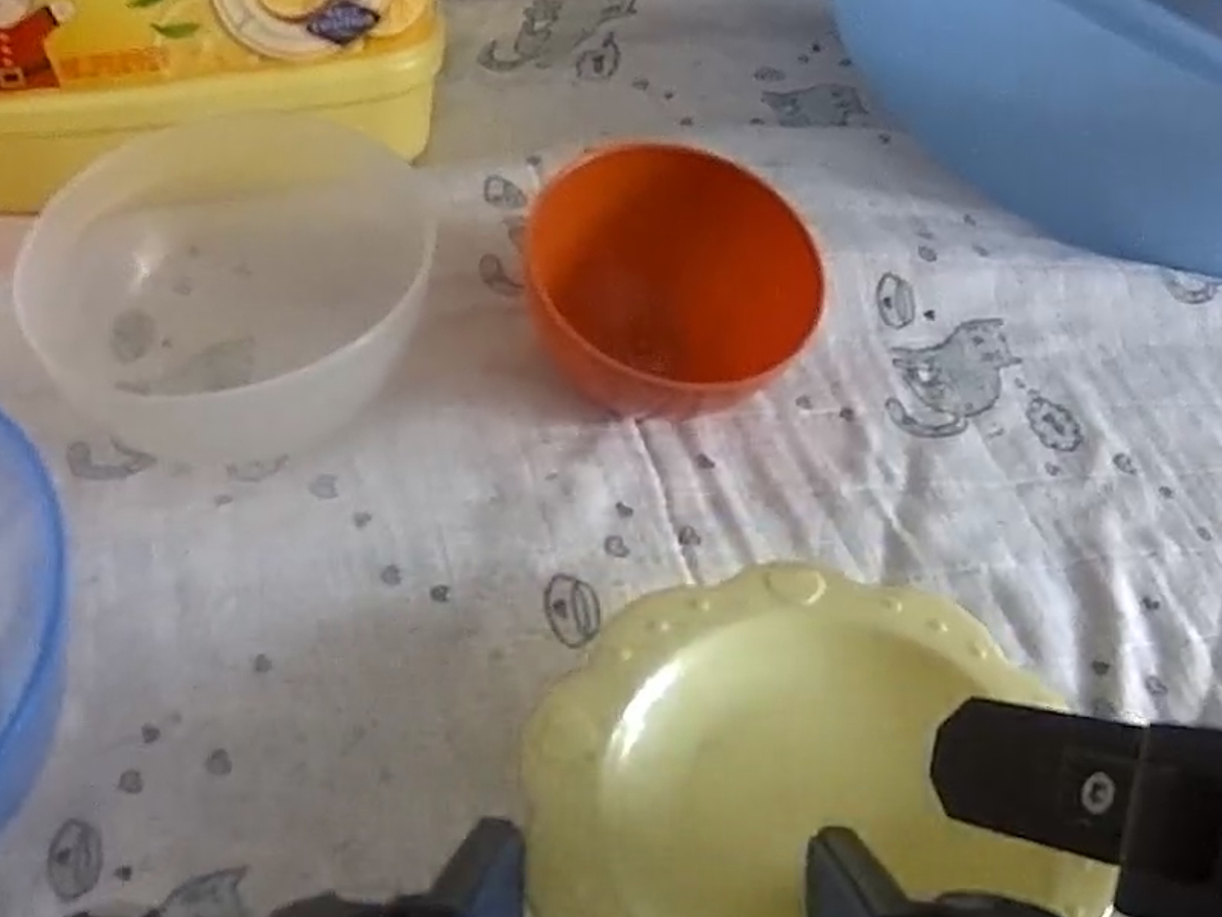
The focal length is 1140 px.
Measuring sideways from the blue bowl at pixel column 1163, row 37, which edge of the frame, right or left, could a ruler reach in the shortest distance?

right

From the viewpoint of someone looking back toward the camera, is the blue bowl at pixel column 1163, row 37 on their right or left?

left

